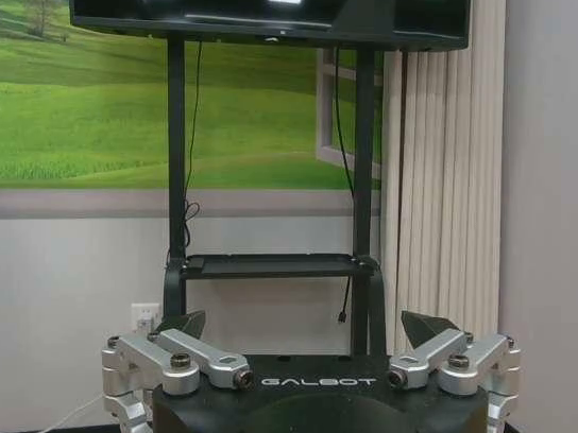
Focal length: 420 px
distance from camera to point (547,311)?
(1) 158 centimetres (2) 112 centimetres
2
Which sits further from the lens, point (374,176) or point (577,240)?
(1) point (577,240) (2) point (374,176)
2
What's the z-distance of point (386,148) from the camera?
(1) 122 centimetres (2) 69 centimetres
1
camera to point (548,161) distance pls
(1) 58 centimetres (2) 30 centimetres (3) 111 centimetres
3
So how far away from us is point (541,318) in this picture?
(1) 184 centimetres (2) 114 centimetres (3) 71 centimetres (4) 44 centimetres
2
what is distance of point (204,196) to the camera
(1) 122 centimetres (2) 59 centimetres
1
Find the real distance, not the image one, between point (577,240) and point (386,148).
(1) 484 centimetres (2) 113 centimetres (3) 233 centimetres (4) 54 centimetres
4
